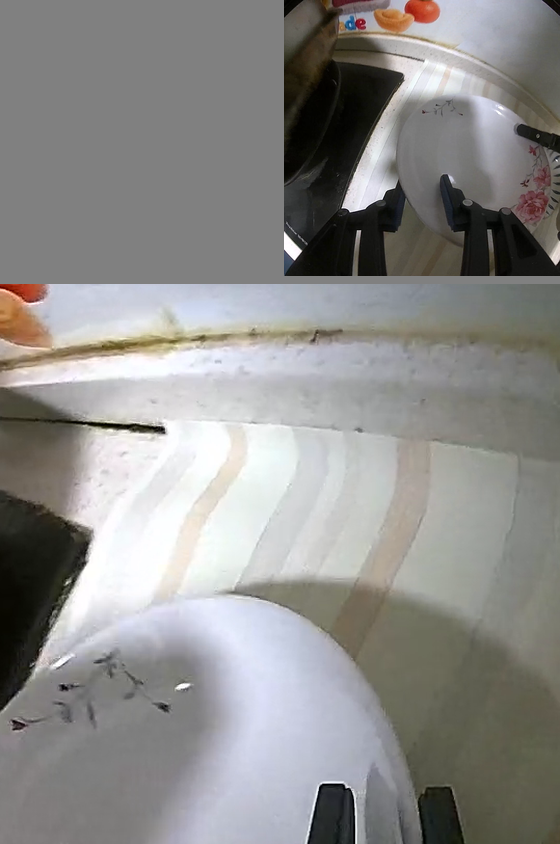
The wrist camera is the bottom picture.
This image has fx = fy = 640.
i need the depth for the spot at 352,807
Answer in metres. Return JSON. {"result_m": 0.109}
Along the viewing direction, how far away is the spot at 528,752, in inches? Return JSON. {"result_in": 4.7}
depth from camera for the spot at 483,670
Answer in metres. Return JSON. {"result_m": 0.134}
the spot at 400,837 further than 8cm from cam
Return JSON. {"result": true}
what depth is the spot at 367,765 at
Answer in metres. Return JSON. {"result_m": 0.130}
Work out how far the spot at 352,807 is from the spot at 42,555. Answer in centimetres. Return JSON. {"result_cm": 22.2}
